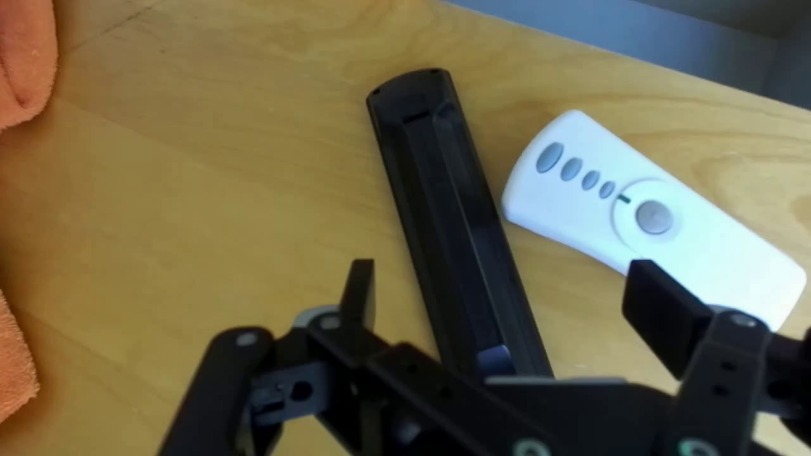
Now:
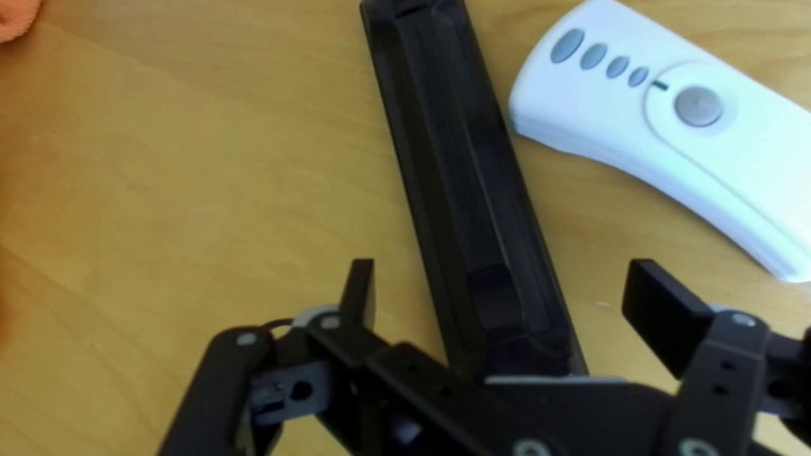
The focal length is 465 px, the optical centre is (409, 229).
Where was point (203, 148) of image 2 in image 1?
[228, 228]
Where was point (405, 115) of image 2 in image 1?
[414, 211]
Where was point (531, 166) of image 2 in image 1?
[521, 247]
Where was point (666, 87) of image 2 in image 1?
[629, 200]
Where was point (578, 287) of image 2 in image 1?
[561, 352]
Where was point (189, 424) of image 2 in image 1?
on the gripper
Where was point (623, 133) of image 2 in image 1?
[596, 236]
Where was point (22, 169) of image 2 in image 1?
[53, 246]
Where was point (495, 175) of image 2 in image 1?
[492, 266]
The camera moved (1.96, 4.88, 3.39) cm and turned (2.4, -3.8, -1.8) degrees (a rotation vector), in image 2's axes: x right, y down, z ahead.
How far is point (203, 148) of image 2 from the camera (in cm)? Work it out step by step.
Same point in image 1: (228, 228)
Lens distortion: small
With the camera's turn undone = (228, 228) rotated by (-2.4, 3.8, 1.8) degrees = (262, 242)
Parallax in y = 242 − 148 = 94 px
Pixels from centre = 242 − 229 = 13 px
Depth = (focal length × move down − pixels from centre × move ahead) ÷ parallax = (465 × 4.88 − 13 × 3.39) ÷ 94 = (2269.2 − 44.07) ÷ 94 = 2225.13 ÷ 94 = 23.7 cm
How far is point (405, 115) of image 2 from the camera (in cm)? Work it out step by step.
Same point in image 1: (414, 211)
Lens distortion: small
With the camera's turn undone = (414, 211) rotated by (-2.4, 3.8, 1.8) degrees = (445, 231)
Parallax in y = 231 − 115 = 116 px
Pixels from centre = 231 − 229 = 2 px
Depth = (focal length × move down − pixels from centre × move ahead) ÷ parallax = (465 × 4.88 − 2 × 3.39) ÷ 116 = (2269.2 − 6.78) ÷ 116 = 2262.42 ÷ 116 = 19.5 cm
